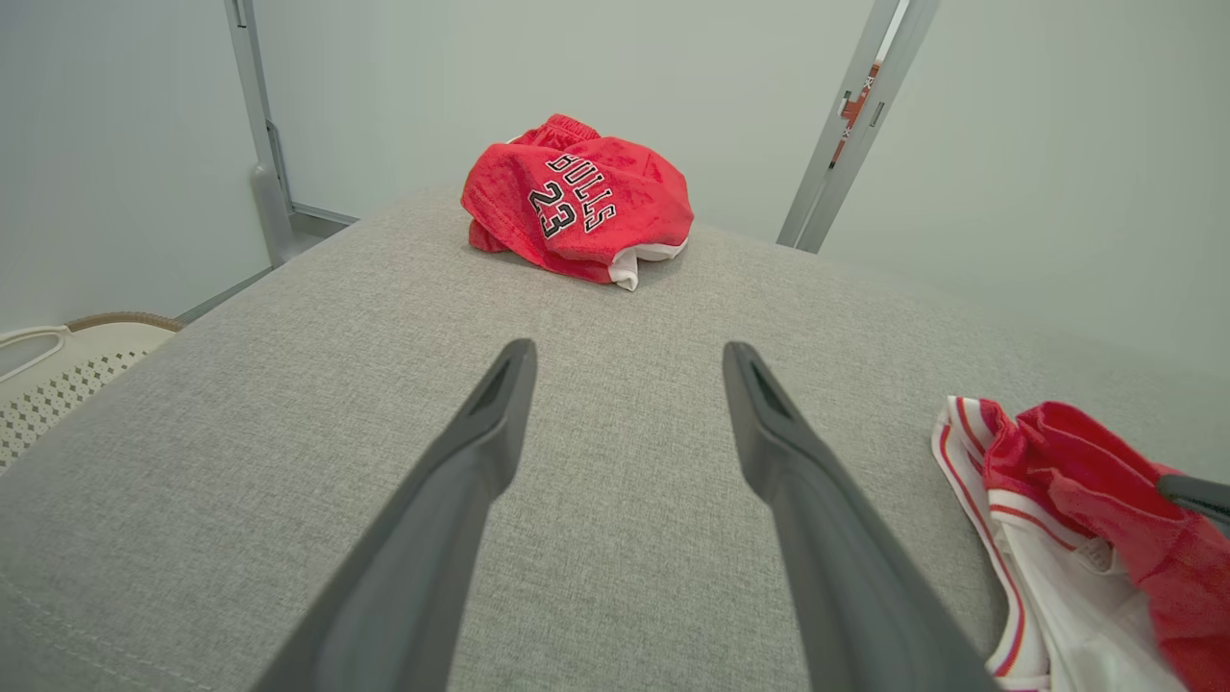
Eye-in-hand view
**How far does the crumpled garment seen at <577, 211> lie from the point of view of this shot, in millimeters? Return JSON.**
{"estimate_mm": 346}

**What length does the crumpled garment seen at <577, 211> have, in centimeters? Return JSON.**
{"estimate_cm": 17.2}

